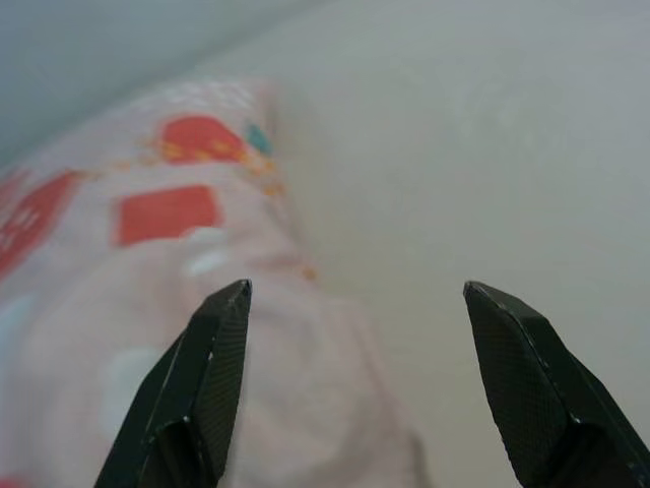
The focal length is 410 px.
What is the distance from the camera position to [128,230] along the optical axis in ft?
0.693

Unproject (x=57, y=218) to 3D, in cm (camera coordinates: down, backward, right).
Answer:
(-1.3, -24.6, -15.9)

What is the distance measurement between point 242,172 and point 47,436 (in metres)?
0.200

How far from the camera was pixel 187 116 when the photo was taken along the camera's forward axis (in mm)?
329

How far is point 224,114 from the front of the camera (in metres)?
0.352

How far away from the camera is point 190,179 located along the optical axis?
255mm

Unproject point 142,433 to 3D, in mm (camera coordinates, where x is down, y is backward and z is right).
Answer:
(31, -66, -29)

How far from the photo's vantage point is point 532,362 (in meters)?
0.079

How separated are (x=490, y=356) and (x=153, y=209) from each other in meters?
0.189

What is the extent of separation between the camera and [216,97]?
37.2cm

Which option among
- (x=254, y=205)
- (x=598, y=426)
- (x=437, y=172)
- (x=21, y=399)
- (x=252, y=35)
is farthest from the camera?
(x=252, y=35)

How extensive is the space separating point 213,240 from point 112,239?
49mm

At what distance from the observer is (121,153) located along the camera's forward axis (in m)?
0.280

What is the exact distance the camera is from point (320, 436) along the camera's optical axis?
12.5cm

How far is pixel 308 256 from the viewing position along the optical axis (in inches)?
12.22

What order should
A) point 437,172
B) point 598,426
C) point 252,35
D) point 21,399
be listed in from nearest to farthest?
point 598,426 < point 21,399 < point 437,172 < point 252,35

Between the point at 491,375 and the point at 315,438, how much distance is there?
2.19 inches

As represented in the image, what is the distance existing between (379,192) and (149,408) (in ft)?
0.982

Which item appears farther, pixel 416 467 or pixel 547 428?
pixel 416 467

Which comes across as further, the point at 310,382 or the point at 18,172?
the point at 18,172

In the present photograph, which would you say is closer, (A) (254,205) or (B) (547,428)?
(B) (547,428)

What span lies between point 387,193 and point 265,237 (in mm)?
146

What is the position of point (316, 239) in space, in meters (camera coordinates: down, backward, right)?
(-0.001, -0.323, -0.008)
